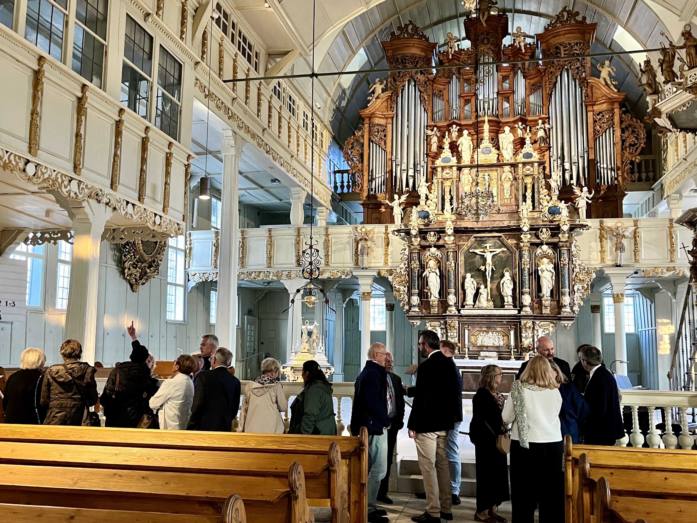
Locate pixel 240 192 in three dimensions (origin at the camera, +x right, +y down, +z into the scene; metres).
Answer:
(-3.73, -2.38, 22.22)

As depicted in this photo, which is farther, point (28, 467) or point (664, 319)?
point (664, 319)

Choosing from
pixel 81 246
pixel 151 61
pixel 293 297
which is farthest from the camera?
pixel 293 297

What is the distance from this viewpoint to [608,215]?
59.0 ft

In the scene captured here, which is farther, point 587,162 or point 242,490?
point 587,162

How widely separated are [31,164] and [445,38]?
59.7 ft

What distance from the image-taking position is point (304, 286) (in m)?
11.6

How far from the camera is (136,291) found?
15812mm

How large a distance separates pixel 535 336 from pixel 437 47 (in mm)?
12512

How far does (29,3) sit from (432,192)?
9948 mm

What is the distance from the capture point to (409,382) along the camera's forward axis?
24891 mm

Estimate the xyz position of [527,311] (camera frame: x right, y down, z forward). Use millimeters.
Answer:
(4020, 1123, 14484)

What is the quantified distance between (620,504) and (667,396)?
4.33 m

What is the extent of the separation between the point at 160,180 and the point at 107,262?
4584 millimetres

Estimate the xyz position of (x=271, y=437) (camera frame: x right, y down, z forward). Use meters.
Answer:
(-0.54, 1.24, 4.58)

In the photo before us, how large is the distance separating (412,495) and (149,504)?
4431mm

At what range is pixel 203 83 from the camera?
1326 cm

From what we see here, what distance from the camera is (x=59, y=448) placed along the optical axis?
4.16 metres

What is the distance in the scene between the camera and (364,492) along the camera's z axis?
466 cm

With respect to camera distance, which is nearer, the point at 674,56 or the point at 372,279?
the point at 674,56

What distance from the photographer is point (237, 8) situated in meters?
15.2

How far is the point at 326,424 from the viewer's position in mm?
5668

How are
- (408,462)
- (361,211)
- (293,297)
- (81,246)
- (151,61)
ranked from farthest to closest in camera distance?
(361,211), (293,297), (151,61), (81,246), (408,462)
